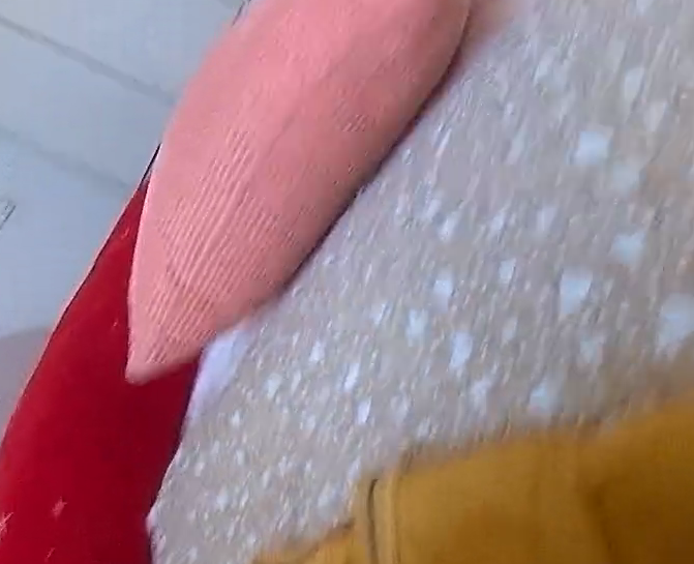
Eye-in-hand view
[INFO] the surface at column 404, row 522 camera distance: 18.8 cm.
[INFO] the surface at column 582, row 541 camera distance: 12.5 cm.
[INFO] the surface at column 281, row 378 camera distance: 40.5 cm.
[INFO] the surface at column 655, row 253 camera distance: 16.5 cm.
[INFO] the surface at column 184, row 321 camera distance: 51.4 cm.
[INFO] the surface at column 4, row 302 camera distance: 178.3 cm.
